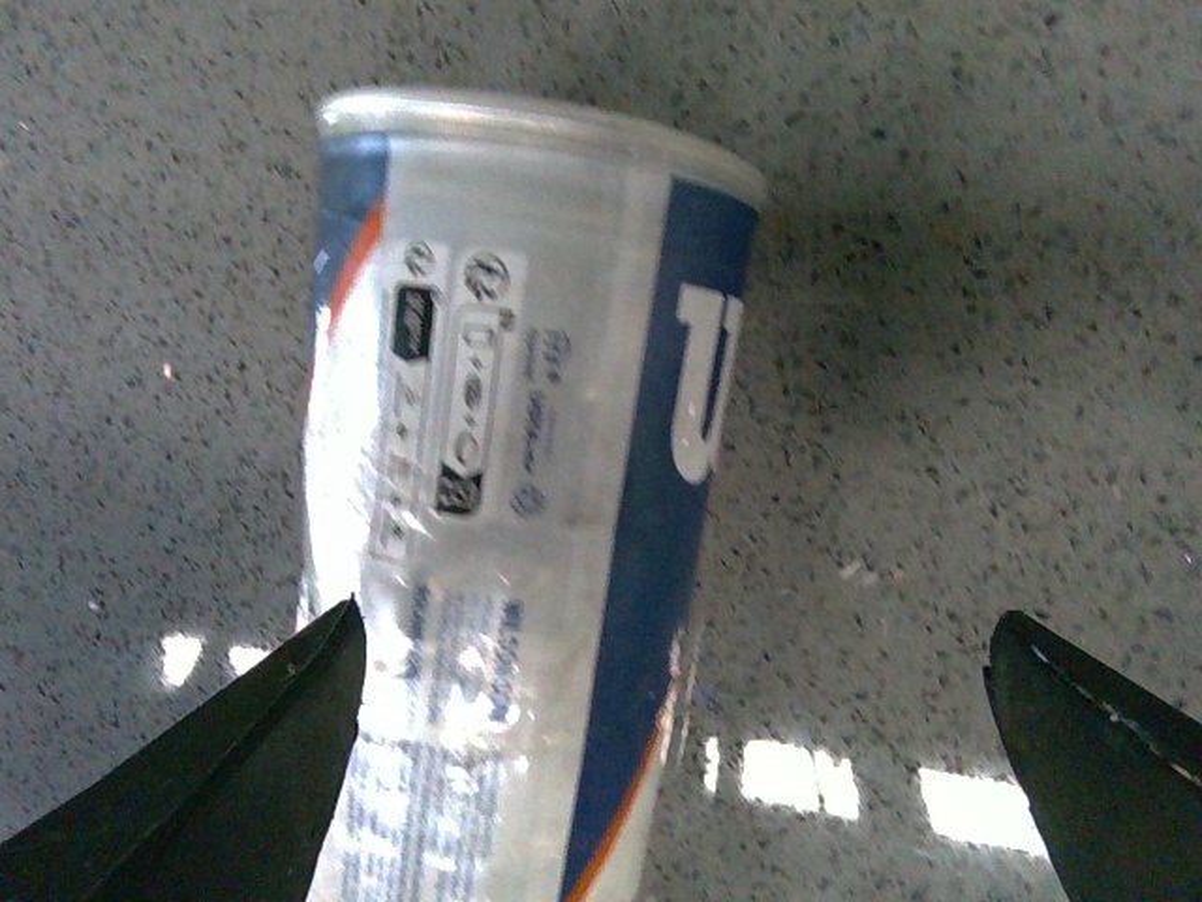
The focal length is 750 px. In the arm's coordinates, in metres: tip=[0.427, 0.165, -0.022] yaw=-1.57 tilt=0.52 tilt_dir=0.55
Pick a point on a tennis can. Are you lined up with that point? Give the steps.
Tennis can: pixel (532, 262)
Going straight down, the gripper lands at: (724, 535)
Offset right in the picture ≈ -0.018 m
Offset up in the picture ≈ 0.048 m
Picture right, in the arm's axes = (cos(yaw), sin(yaw)) = (cos(-1.57), sin(-1.57)) = (0.001, -1.000)
Picture up, in the arm's axes = (-sin(yaw), cos(yaw)) = (1.000, 0.001)
Move = offset right * picture right + offset up * picture up = -0.018 * (0.001, -1.000) + 0.048 * (1.000, 0.001) = (0.048, 0.018) m
Goal = tip + move = (0.427, 0.165) + (0.048, 0.018) = (0.475, 0.183) m
Length of the move = sqrt(0.048^2 + 0.018^2) = 0.051 m
Lined up (within 0.02 m)? 0.051 >= 0.02, so no
